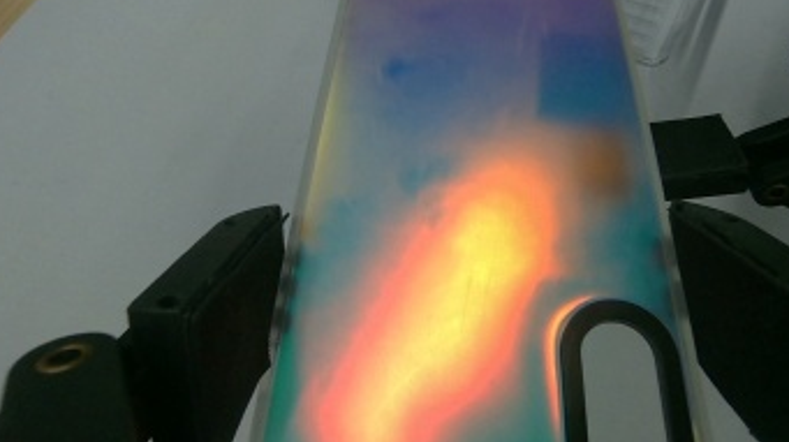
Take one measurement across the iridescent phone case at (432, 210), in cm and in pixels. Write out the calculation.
True span ≈ 6.2 cm
Opposite edges: (296, 212), (655, 207)
Apparent span = √((655 − 296)² + (212 − 207)²) = 359 px
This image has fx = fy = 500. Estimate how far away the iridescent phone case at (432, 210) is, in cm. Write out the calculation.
Depth = focal length × true span / apparent span = 500 × 6.2 / 359 = 8.6 cm
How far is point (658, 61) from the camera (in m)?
0.271
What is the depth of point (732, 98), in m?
0.262
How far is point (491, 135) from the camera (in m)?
0.095
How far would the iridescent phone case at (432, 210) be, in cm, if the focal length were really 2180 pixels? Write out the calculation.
Depth = focal length × true span / apparent span = 2180 × 6.2 / 359 = 37.6 cm
